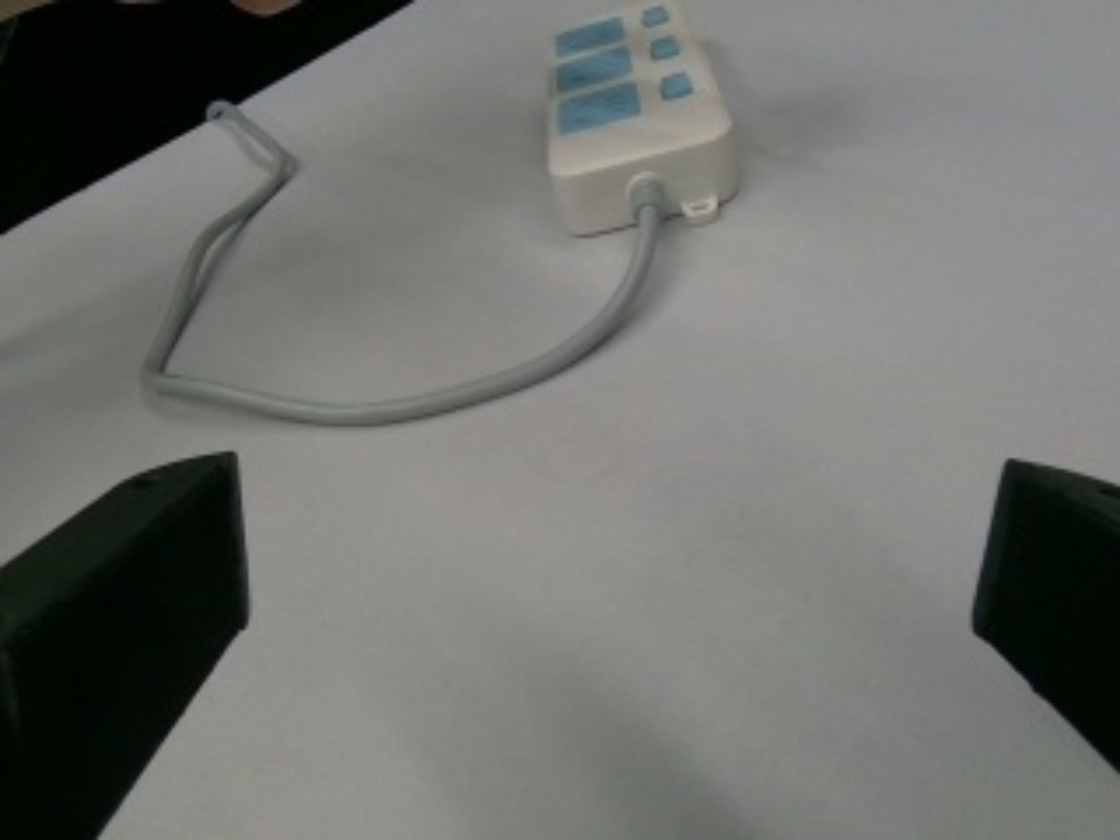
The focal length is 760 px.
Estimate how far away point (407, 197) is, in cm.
37.2
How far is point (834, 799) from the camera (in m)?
0.15
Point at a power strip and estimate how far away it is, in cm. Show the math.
Position in the image: (638, 113)
Edge pixels: (546, 124), (724, 107)
Size in pixels = sqrt((724 - 546)^2 + (124 - 107)^2) = 179 px
Actual size ≈ 7.2 cm
Depth = focal length * actual size / size in pixels = 760 * 7.2 / 179 = 30.6 cm
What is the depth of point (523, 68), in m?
0.43
